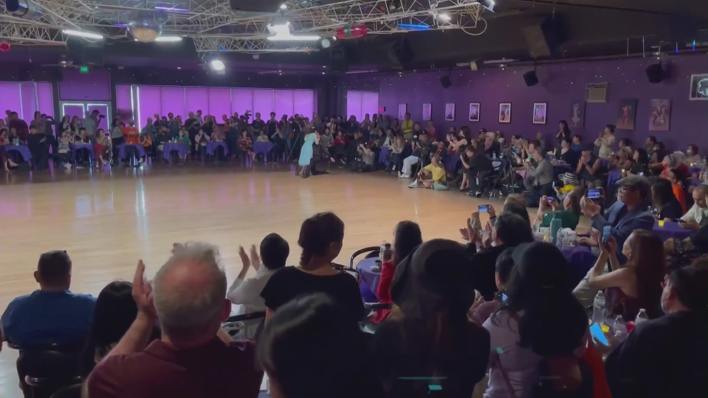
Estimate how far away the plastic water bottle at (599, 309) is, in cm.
267.4
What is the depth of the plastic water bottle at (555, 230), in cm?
425.0
